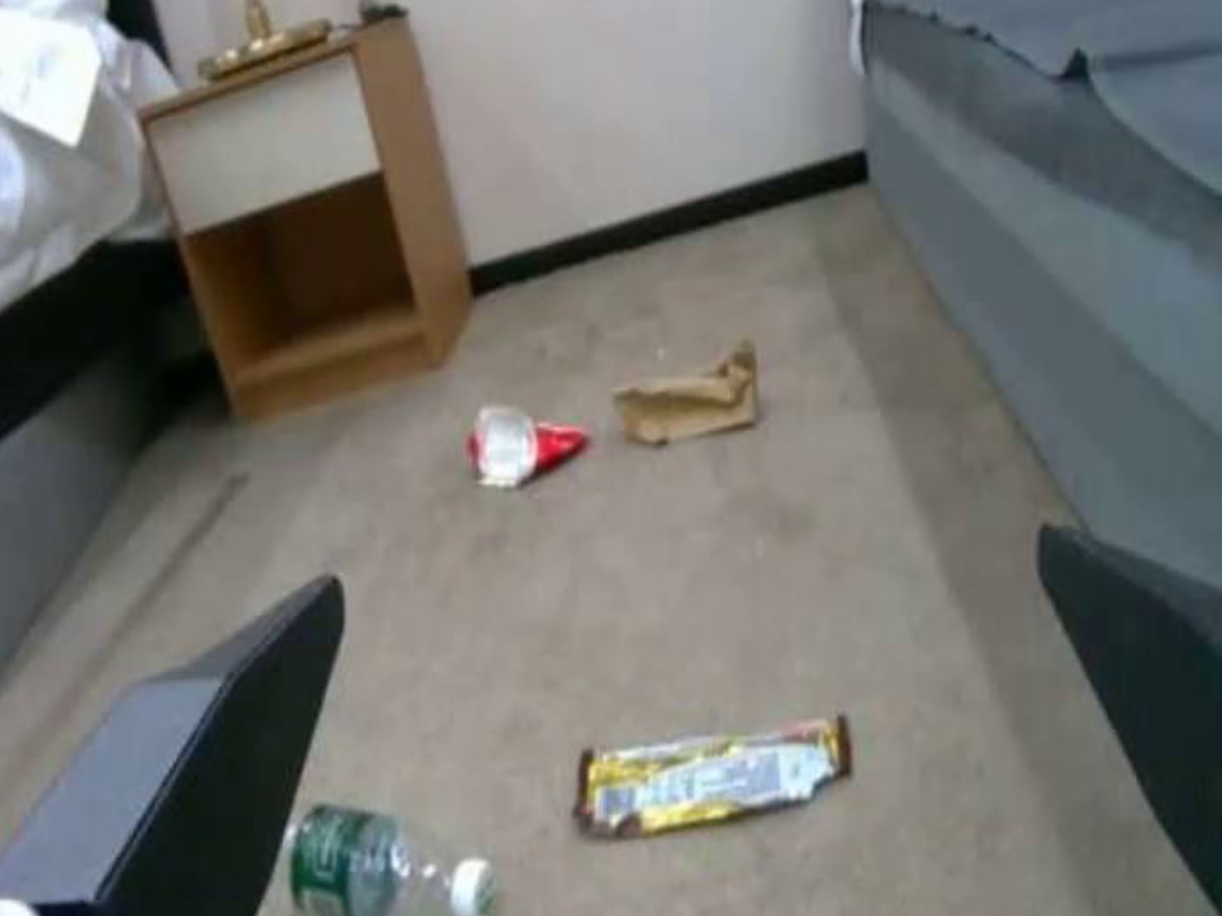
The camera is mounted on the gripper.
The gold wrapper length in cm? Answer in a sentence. Tip to tip, the gold wrapper measures about 20.6 cm.
